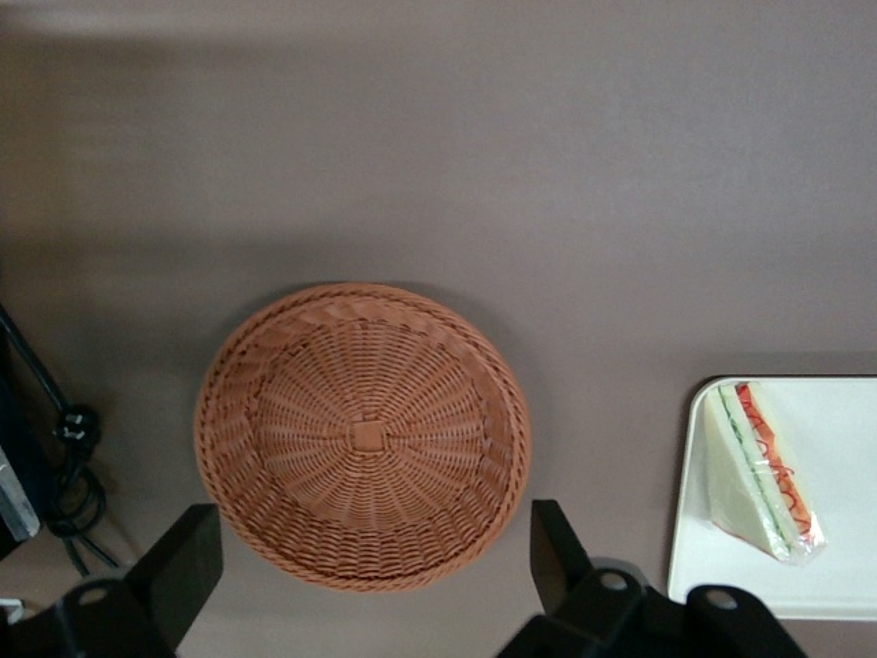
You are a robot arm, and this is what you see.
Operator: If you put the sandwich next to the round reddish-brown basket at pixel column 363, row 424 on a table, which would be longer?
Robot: the round reddish-brown basket
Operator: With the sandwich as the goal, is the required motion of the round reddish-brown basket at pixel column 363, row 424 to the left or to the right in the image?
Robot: right
